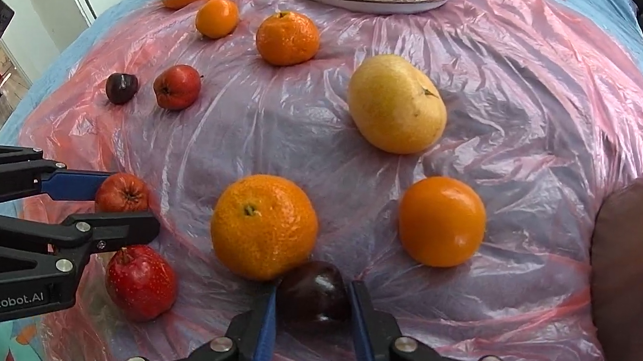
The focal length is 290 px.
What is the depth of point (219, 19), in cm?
20.6
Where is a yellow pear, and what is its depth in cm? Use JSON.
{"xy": [397, 103], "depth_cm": 12.0}
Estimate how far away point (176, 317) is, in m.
0.115
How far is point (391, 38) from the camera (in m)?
0.184
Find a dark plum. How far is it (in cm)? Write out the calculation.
Pixel: (314, 296)
Edge pixels: (313, 261), (313, 330)
Size in pixels = 330 - 261 = 69 px
Physical size ≈ 2.7 cm
Distance = focal length · physical size / size in pixels = 290 · 2.7 / 69 = 11.3 cm
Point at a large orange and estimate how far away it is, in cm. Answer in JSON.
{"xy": [264, 226], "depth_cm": 10.6}
